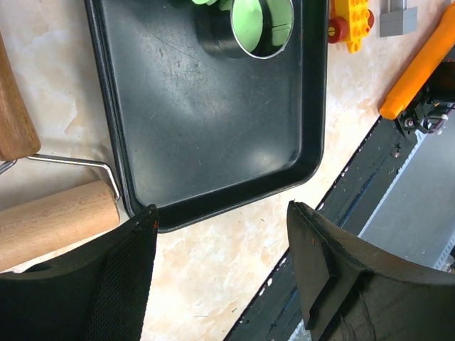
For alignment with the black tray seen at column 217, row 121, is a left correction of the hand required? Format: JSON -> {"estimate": true}
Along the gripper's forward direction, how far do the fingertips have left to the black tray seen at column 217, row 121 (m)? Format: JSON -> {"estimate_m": 0.156}
